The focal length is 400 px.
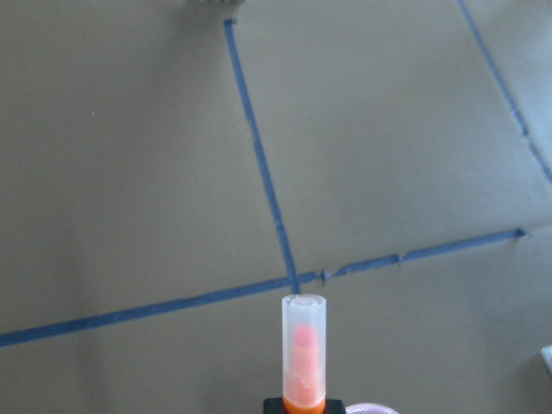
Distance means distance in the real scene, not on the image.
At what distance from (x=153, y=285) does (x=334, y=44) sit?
1.180 ft

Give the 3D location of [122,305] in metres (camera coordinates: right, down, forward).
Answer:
(-0.130, 0.082, 0.341)

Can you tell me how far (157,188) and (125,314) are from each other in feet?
0.392

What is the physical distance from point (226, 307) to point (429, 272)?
0.211m

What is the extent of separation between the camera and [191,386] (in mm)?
329

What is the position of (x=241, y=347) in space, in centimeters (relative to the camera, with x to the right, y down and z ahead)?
(-3.0, 12.0, 34.8)

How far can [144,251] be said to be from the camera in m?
0.361

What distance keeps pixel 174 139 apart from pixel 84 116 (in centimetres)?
9.0

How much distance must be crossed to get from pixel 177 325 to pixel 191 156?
165 millimetres

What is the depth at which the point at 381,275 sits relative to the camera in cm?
40.0

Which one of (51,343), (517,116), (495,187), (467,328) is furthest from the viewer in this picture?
(517,116)

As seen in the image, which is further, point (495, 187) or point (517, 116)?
point (517, 116)

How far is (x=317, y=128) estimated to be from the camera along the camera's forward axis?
0.451 meters

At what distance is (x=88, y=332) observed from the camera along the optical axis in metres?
0.328

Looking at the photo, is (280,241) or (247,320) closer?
(247,320)

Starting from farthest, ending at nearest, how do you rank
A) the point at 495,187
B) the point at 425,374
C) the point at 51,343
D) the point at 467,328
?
the point at 495,187 > the point at 467,328 > the point at 425,374 > the point at 51,343

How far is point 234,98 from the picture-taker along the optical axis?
44.2 centimetres

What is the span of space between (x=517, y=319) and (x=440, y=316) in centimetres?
8.8

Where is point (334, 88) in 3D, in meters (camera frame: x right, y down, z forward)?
(0.069, -0.144, 0.477)

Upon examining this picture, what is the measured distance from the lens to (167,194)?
38.6cm

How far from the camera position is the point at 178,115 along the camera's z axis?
0.420 meters

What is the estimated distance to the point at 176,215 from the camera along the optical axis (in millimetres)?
380
